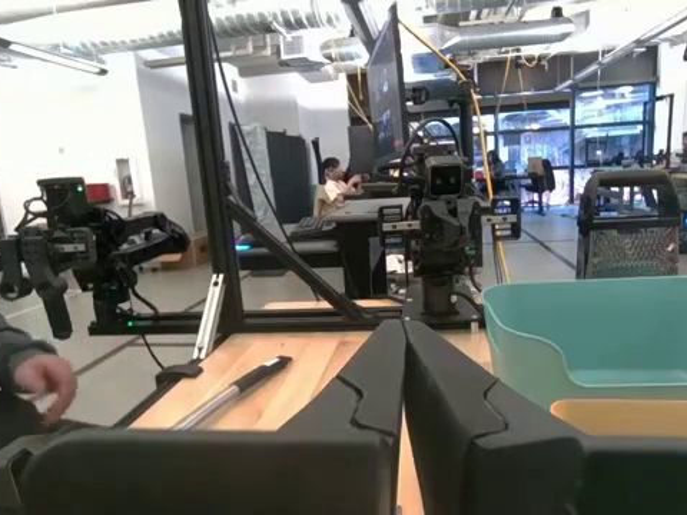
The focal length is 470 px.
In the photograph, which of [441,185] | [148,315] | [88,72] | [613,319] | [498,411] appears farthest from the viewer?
[88,72]

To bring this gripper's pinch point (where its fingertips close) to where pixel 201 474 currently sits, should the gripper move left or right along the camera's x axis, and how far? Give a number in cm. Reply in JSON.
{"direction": "left", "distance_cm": 2.6}

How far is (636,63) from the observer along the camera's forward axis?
4.91 m

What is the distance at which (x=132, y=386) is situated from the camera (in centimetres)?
71.2

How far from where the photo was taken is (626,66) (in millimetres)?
4932

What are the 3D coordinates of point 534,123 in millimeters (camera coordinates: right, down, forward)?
(2147, -1501, 5096)

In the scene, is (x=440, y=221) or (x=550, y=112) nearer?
(x=440, y=221)

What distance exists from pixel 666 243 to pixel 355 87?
5.03 meters

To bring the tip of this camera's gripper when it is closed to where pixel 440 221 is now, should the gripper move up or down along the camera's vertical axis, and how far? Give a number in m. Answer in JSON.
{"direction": "up", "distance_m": 0.064}

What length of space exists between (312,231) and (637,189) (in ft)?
3.07

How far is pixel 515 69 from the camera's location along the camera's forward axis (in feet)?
16.89

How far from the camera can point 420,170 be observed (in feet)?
2.19

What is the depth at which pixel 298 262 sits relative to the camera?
80.0cm

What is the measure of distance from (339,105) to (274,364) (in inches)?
197.42

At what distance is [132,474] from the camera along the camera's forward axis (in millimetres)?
35

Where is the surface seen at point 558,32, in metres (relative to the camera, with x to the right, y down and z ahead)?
(2.188, -2.287, 4.584)

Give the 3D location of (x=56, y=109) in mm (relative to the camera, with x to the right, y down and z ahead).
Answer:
(-2867, -1483, 4742)

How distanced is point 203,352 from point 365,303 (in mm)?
305

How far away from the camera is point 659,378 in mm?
513

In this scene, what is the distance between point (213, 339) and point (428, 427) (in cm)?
71.9

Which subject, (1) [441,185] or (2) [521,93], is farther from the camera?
(2) [521,93]

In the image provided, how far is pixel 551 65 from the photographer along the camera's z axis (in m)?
5.09

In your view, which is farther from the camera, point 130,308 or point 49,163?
point 49,163

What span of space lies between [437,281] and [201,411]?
406 mm

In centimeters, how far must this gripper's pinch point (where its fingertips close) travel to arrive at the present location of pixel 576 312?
48.9

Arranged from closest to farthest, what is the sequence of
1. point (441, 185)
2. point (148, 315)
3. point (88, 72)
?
1. point (441, 185)
2. point (148, 315)
3. point (88, 72)

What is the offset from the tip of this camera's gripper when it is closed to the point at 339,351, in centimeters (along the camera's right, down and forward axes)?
(-2.0, 12.4, 59.8)
